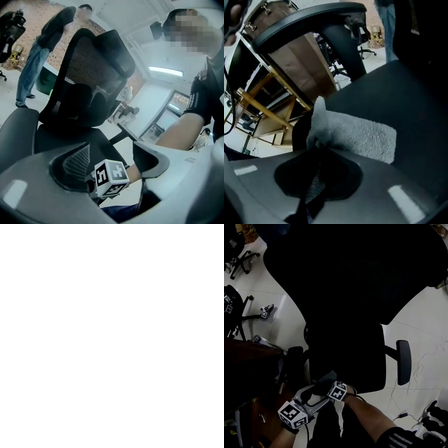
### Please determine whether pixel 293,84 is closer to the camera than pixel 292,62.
No.

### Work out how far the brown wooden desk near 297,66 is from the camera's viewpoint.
Looks like 35.1 cm.

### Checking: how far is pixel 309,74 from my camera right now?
Maybe 41.7 cm.

